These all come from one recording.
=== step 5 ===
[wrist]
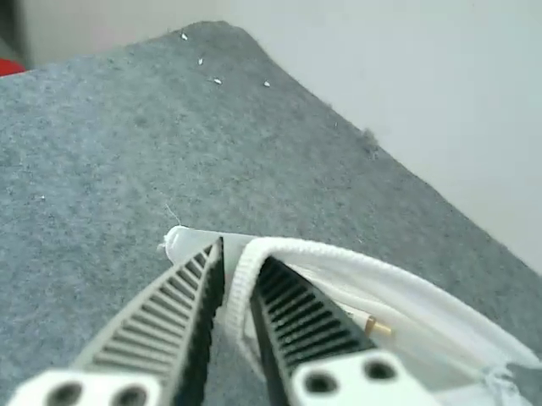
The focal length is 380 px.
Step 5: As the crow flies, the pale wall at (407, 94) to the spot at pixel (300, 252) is 0.348 m.
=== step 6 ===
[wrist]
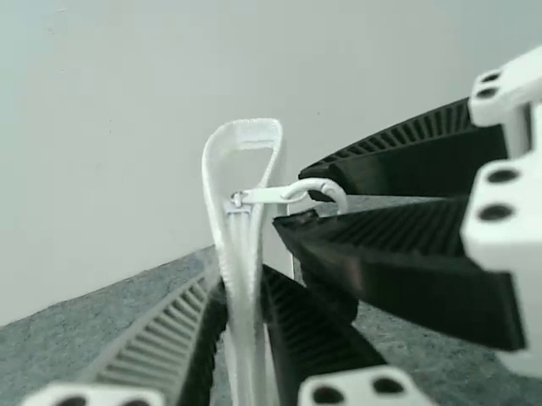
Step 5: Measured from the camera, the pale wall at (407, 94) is 0.423 m away.
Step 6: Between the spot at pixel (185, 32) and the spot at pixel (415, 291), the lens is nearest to the spot at pixel (415, 291).
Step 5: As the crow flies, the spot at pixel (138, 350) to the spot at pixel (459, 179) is 0.420 m.
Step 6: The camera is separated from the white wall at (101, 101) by 0.396 m.
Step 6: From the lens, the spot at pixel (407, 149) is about 0.119 m away.
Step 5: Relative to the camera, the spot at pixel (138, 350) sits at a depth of 0.085 m.
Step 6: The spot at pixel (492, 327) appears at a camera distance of 0.068 m.
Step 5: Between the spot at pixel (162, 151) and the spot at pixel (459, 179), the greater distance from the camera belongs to the spot at pixel (459, 179).
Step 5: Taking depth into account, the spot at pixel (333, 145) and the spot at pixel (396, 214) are 0.102 m apart.
